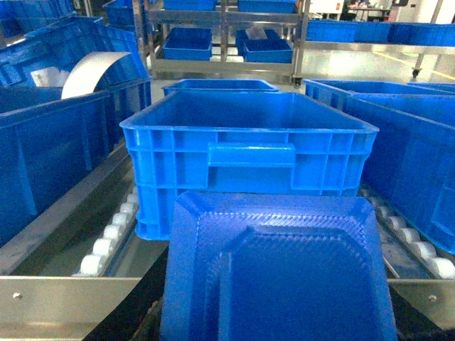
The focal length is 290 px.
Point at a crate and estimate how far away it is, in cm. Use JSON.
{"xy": [249, 152], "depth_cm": 32.9}
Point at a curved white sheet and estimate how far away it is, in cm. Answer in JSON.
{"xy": [92, 71], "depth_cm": 64.3}
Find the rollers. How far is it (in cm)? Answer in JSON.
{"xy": [107, 237], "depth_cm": 42.4}
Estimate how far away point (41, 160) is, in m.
0.449
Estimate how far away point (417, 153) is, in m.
0.434
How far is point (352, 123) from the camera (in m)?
0.404
